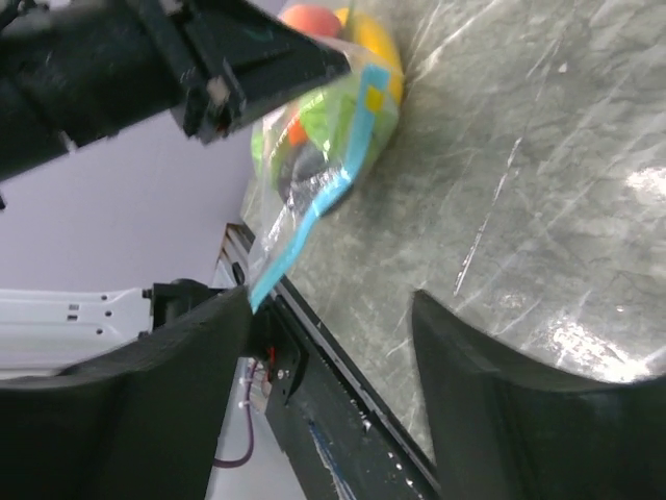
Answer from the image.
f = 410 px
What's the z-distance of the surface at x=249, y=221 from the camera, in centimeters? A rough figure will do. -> 66 cm
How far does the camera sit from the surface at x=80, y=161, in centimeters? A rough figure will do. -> 61 cm
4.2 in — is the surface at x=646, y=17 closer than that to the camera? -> no
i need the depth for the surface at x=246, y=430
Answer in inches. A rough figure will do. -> 21 in
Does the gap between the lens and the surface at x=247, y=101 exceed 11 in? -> no
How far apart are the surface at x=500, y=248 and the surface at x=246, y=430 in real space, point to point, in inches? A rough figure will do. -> 17 in
